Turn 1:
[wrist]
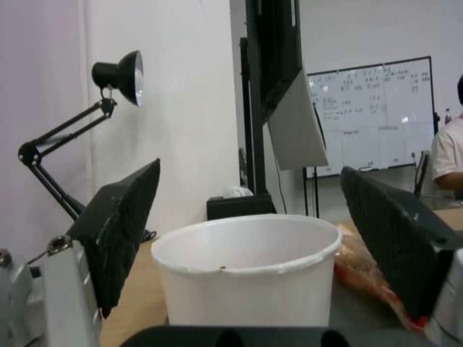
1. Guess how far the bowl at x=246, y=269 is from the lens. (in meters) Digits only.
0.206
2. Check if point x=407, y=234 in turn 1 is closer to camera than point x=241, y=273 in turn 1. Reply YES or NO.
YES
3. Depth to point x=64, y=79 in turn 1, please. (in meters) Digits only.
0.821
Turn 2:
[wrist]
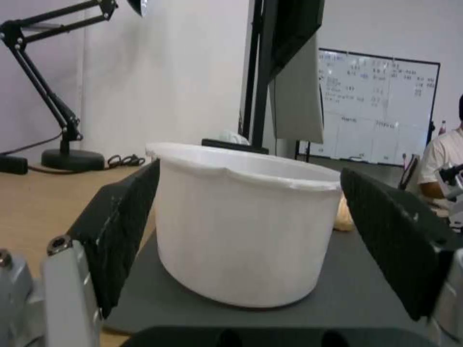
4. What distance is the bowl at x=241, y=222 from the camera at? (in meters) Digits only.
0.192
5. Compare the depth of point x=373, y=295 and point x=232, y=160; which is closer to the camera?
point x=373, y=295
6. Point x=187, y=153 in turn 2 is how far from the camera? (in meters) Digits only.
0.348
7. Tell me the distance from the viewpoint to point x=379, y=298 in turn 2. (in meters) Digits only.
0.243
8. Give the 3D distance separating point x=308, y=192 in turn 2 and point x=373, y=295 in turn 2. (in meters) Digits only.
0.136
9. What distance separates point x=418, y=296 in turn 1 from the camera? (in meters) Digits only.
0.081
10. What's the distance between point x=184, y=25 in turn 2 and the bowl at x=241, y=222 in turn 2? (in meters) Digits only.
0.728
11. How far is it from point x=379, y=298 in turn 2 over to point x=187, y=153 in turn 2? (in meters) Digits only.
0.272
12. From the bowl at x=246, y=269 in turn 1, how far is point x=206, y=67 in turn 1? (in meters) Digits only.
0.737
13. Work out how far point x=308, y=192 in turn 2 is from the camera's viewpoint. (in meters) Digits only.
0.191
